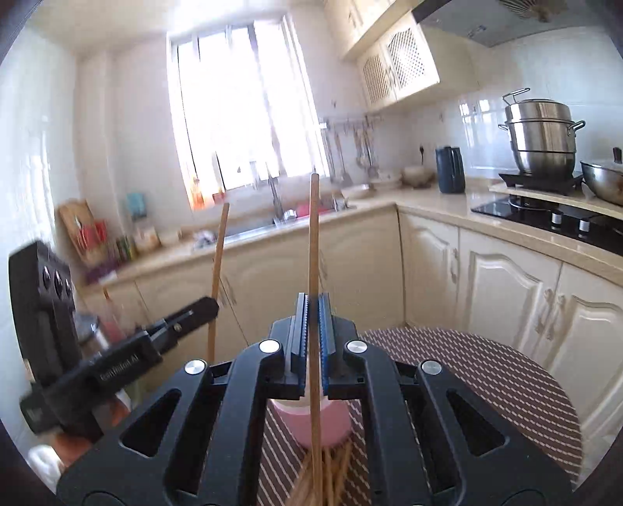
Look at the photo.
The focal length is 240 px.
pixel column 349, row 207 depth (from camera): 114 cm
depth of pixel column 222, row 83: 135 cm
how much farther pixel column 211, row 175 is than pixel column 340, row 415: 127 cm
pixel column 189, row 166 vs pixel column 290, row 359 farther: Pixel column 189, row 166
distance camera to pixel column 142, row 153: 121 cm
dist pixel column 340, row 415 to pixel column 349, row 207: 101 cm
